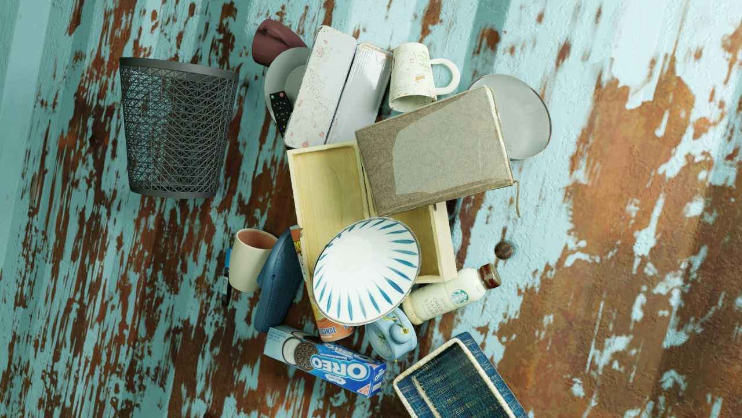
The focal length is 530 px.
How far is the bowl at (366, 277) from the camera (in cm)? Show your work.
Edge pixels: (312, 271), (419, 271)
Actual size: about 16.1 cm
Size in pixels = 419 - 312 = 107 px
Depth = focal length * actual size / size in pixels = 530 * 16.1 / 107 = 79.7 cm
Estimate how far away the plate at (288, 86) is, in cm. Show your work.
Edge pixels: (311, 48), (281, 135)
Actual size: about 17.2 cm
Size in pixels = sqrt((311 - 281)^2 + (135 - 48)^2) = 92 px
Depth = focal length * actual size / size in pixels = 530 * 17.2 / 92 = 99.1 cm
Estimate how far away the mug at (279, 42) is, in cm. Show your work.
Edge pixels: (253, 59), (298, 36)
Actual size: about 9.6 cm
Size in pixels = sqrt((298 - 253)^2 + (59 - 36)^2) = 51 px
Depth = focal length * actual size / size in pixels = 530 * 9.6 / 51 = 99.8 cm
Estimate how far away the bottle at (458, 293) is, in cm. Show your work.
Edge pixels: (404, 313), (497, 273)
Actual size: about 16.6 cm
Size in pixels = sqrt((497 - 404)^2 + (313 - 273)^2) = 101 px
Depth = focal length * actual size / size in pixels = 530 * 16.6 / 101 = 87.1 cm
